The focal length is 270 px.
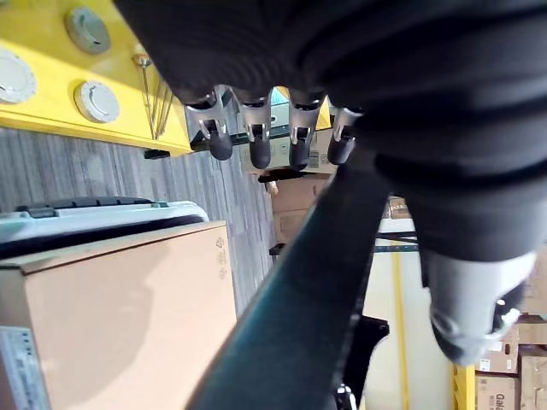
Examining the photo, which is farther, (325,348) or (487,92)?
(325,348)

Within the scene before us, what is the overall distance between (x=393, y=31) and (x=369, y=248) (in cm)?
7.5

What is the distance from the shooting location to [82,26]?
61.7 centimetres

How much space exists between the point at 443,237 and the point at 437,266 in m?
0.013

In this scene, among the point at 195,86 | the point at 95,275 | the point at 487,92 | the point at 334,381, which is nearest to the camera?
the point at 487,92

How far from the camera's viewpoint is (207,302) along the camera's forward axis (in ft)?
1.509

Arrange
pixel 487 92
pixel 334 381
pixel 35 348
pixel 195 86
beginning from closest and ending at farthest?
pixel 487 92 < pixel 334 381 < pixel 195 86 < pixel 35 348

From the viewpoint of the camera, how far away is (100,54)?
2.186 feet

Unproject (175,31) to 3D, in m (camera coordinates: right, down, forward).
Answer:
(-0.025, -0.046, 0.064)

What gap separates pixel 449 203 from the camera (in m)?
0.056

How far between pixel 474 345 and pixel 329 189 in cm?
8.4

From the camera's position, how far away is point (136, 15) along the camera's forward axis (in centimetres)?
6.3

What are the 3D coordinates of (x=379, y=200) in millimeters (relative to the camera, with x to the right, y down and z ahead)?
(47, -9, 126)

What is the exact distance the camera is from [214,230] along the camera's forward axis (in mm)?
500

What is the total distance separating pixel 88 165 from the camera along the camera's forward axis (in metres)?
0.842

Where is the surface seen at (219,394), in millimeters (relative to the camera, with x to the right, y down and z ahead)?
(-15, 42, 65)

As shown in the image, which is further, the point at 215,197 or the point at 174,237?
the point at 215,197

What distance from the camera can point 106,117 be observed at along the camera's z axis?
0.651 meters

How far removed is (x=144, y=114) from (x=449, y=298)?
86.6cm

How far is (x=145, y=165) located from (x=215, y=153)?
1.023 meters

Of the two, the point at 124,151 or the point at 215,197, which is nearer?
the point at 124,151

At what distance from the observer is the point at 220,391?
0.214ft

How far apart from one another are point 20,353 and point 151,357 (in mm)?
140
